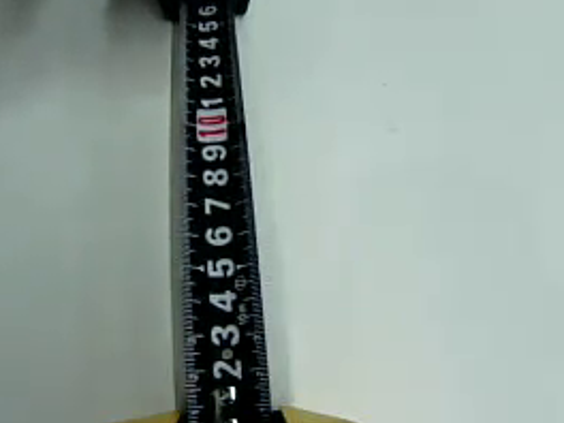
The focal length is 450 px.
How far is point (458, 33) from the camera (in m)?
0.185
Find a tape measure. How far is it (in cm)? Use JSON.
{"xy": [227, 392], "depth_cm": 11.6}
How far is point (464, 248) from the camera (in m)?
0.144
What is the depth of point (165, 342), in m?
0.137
